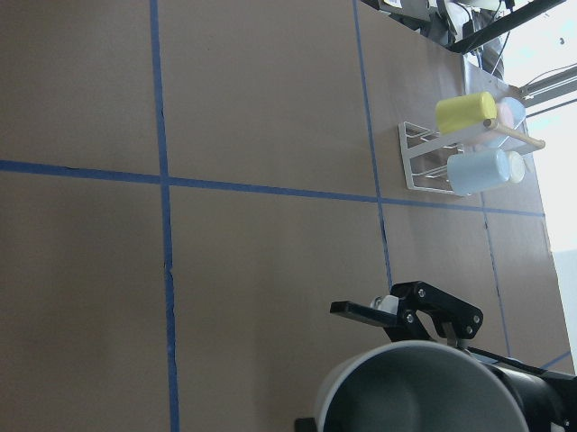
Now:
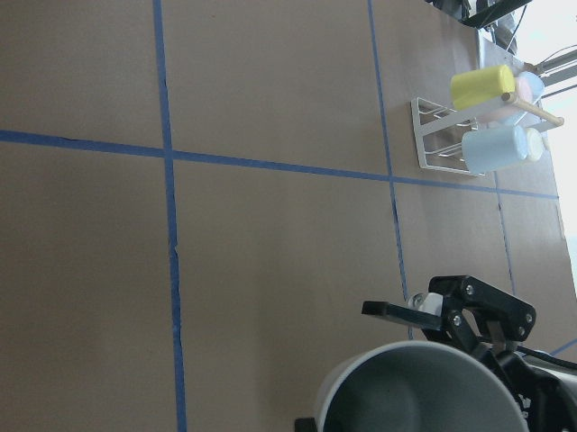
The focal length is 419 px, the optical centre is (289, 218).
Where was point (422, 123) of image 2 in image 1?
[409, 146]
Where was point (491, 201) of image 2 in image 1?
[478, 219]
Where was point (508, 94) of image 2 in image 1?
[489, 121]
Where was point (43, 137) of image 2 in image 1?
[47, 167]
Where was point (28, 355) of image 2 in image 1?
[30, 376]
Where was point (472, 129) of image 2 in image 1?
[459, 151]
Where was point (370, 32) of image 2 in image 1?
[359, 60]
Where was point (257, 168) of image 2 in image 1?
[250, 192]
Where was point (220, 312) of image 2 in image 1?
[213, 332]
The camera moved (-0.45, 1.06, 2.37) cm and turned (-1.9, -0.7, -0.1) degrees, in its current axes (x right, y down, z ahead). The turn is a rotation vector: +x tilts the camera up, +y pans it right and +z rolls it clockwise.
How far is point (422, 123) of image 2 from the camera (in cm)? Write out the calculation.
Same point in image 1: (409, 146)
Lens distortion: small
With the camera's turn undone = (409, 146) rotated by (1.9, 0.7, 0.1) degrees = (415, 132)
Shift in y = 132 − 123 = 9 px, too small to triangulate
Depth by eye ≈ 79.7 cm
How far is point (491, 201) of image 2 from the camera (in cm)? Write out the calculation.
Same point in image 1: (478, 219)
Lens distortion: small
With the camera's turn undone = (478, 219) rotated by (1.9, 0.7, 0.1) degrees = (484, 205)
Shift in x = 484 − 491 = -7 px, too small to triangulate
Depth by eye ≈ 93.7 cm
